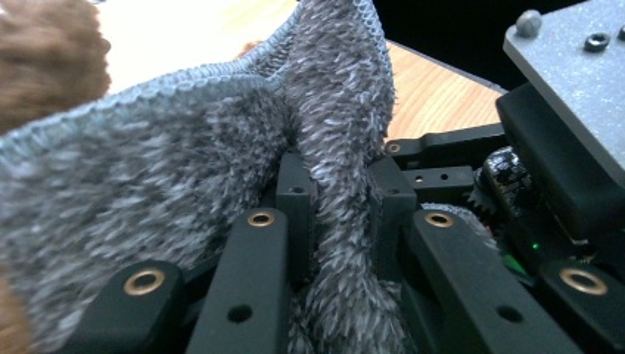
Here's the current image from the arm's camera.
Along the camera's viewing axis, the spot at pixel (540, 112) is 82mm out.
The spot at pixel (373, 339) lies at roughly 78mm from the camera.
Checking the spot at pixel (473, 101) against the spot at pixel (252, 241), the farther from the camera turns out to be the spot at pixel (473, 101).
Of the spot at pixel (39, 129) and the spot at pixel (186, 64), the one nearer the lens is the spot at pixel (39, 129).
Measured from the camera, the spot at pixel (139, 247) is 79mm away.
The spot at pixel (540, 112) and the spot at pixel (473, 101) are 267mm apart.
